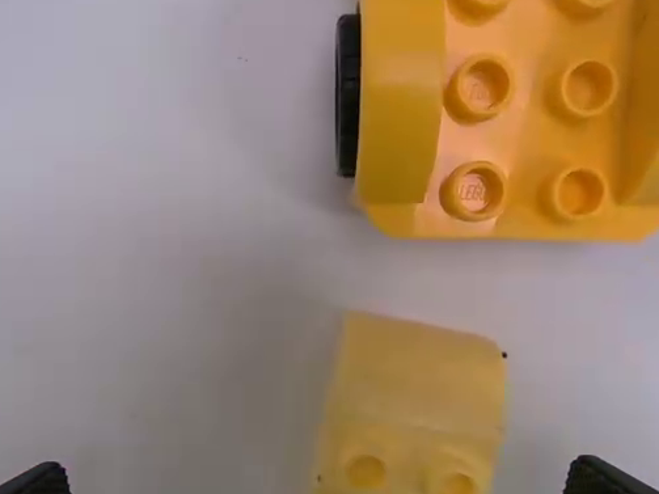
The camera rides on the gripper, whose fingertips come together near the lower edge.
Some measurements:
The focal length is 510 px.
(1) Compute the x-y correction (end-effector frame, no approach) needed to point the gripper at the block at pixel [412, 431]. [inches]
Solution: 0.6 in to the right; 0.5 in up.
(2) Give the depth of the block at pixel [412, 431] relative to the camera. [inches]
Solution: 3.5 in.
